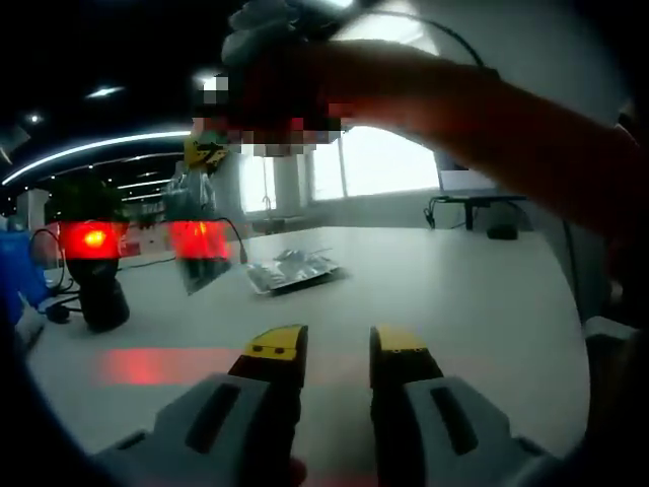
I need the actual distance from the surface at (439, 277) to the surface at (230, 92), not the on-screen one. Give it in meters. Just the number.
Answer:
0.341
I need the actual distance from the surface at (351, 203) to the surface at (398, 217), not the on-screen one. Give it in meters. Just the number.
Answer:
0.502
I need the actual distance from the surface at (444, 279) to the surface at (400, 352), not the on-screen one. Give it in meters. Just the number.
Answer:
0.238
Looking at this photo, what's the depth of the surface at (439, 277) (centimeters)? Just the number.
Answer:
29.4
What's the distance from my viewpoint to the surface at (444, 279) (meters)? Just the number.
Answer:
0.282
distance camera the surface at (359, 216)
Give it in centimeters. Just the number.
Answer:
187.9
